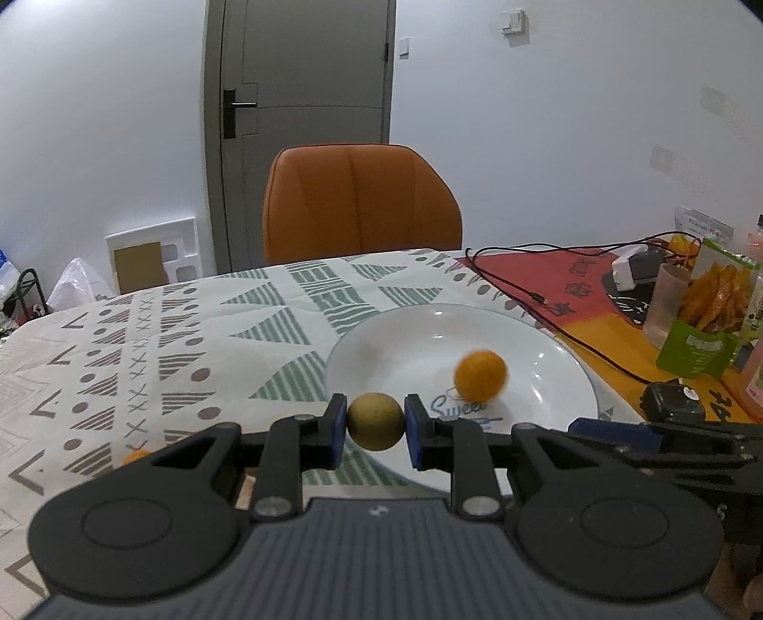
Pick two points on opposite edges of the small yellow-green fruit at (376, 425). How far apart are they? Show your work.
Actual size ≈ 2.3 cm
Edges: (376, 392), (376, 451)
Size in pixels = 451 − 392 = 59 px
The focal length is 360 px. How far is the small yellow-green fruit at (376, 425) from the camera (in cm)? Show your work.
Distance = focal length × actual size / size in pixels = 360 × 2.3 / 59 = 14.0 cm
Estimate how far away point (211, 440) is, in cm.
8.4
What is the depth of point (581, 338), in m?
0.381
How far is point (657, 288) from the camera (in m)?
0.357
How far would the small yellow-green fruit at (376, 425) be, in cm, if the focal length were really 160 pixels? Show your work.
Distance = focal length × actual size / size in pixels = 160 × 2.3 / 59 = 6.2 cm
